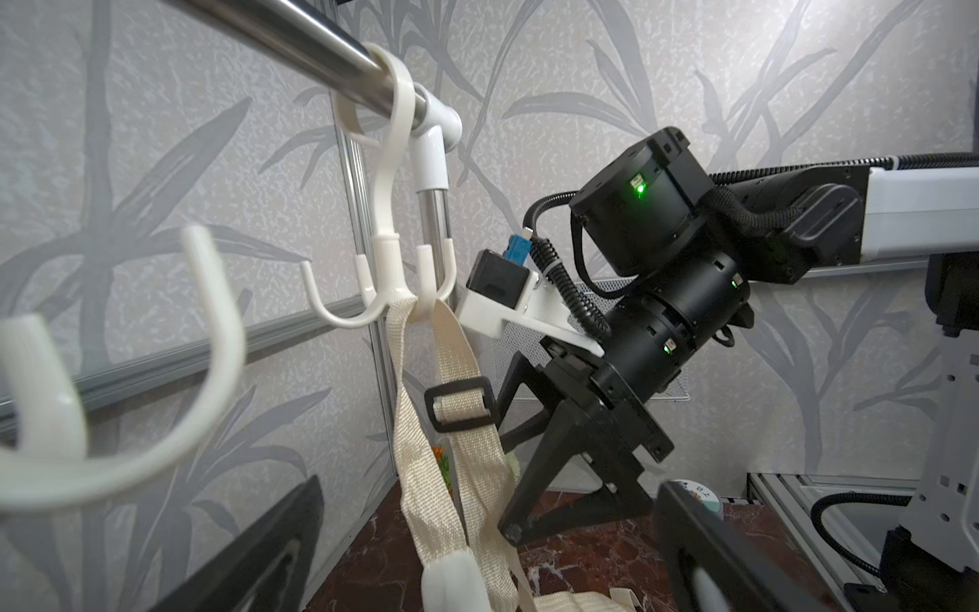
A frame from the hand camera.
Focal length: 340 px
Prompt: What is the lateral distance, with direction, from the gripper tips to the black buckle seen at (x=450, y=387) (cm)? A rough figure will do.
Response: Left: 2 centimeters.

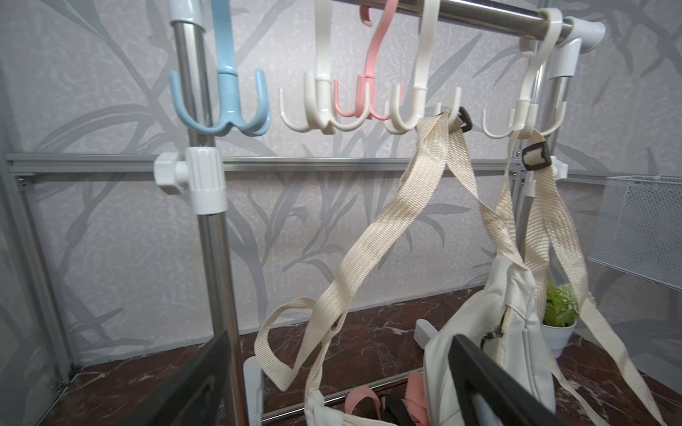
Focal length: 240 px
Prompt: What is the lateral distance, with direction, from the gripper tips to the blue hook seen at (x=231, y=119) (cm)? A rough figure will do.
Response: Left: 9 centimeters.

